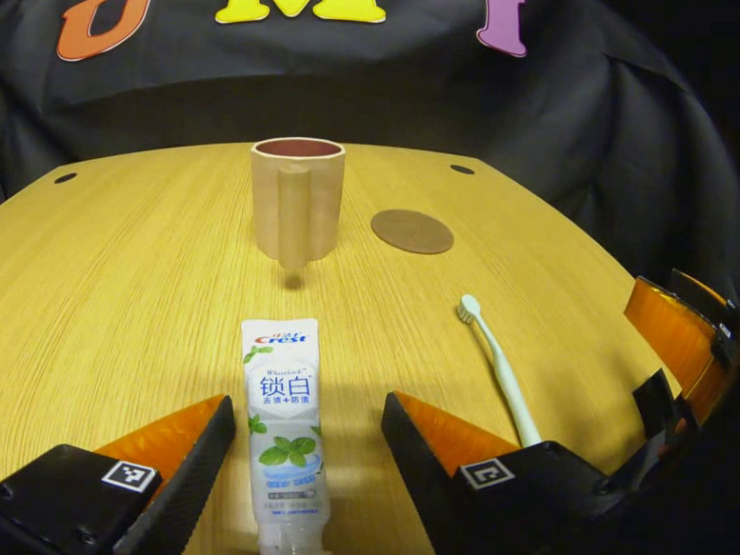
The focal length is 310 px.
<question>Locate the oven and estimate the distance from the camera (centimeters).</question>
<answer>Not in this picture</answer>
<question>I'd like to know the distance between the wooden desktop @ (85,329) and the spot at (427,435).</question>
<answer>23.0 cm</answer>
